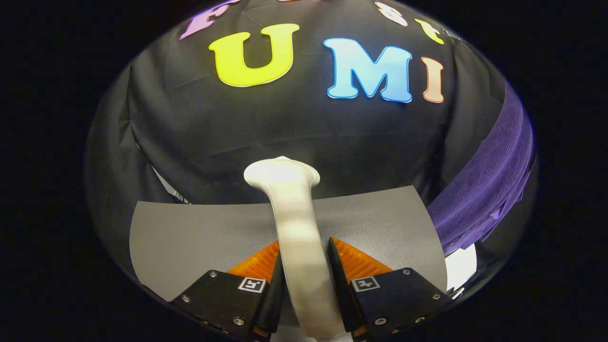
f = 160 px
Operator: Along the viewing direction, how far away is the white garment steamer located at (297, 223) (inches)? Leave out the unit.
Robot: 5
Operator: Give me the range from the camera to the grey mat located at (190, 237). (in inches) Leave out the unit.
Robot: 6
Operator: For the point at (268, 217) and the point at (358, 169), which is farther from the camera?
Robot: point at (358, 169)
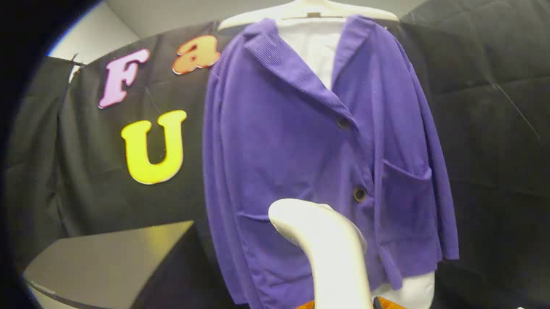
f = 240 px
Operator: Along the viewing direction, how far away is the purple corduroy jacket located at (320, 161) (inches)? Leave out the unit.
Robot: 13
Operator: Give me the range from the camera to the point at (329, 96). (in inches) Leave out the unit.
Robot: 13
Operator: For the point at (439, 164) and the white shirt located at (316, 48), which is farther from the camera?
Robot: white shirt located at (316, 48)
